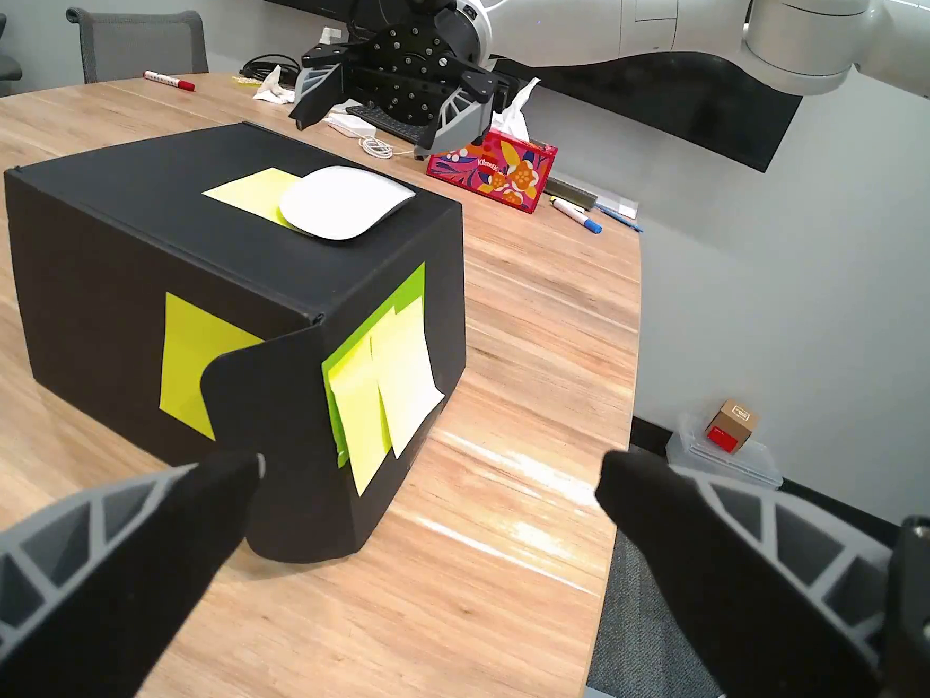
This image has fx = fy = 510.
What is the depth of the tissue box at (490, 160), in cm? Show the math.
Actual size ≈ 11.9 cm
Edge pixels: (479, 193), (501, 133)
Apparent size = √((501 − 479)² + (193 − 133)²) = 64 px
Depth = focal length × actual size ÷ apparent size = 510 × 11.9 ÷ 64 = 94.8 cm
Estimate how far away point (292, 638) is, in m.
0.250
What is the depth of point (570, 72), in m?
1.180
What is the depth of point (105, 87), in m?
0.962
